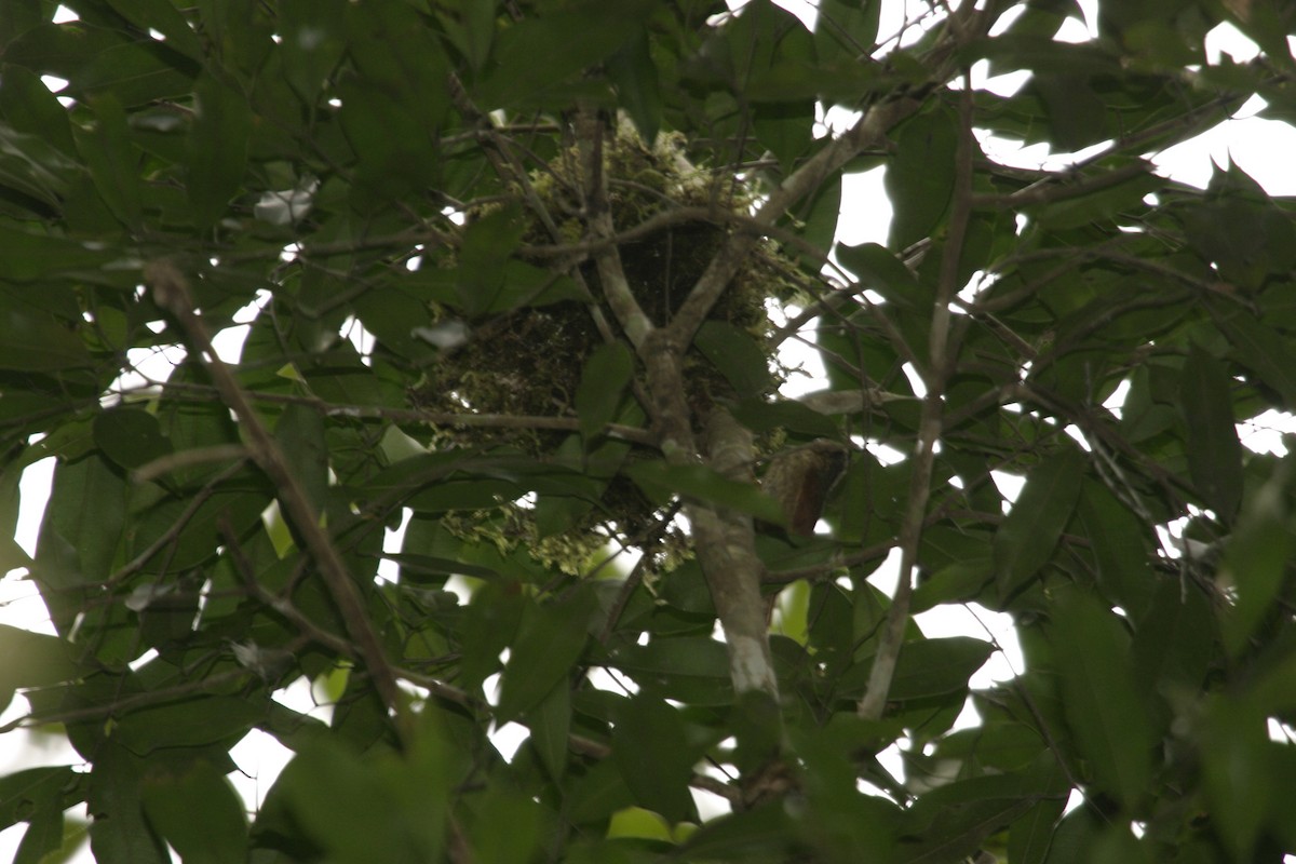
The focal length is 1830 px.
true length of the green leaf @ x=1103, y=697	11 centimeters.
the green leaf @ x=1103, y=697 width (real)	4 centimeters.
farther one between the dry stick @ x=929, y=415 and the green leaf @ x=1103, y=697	The dry stick.
